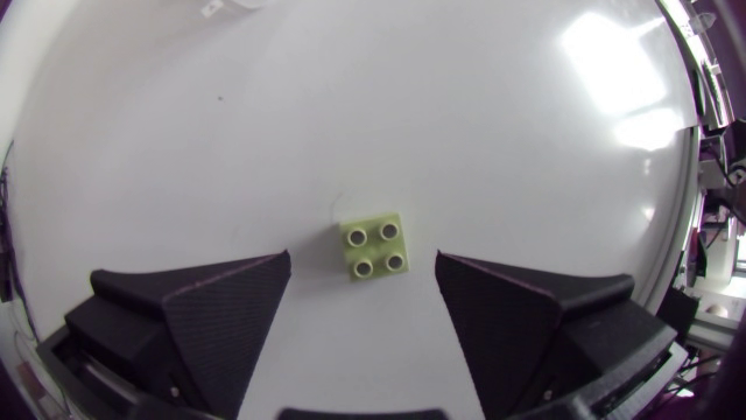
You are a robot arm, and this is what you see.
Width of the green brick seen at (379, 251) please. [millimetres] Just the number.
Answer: 30
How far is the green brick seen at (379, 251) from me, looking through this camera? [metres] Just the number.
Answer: 0.129
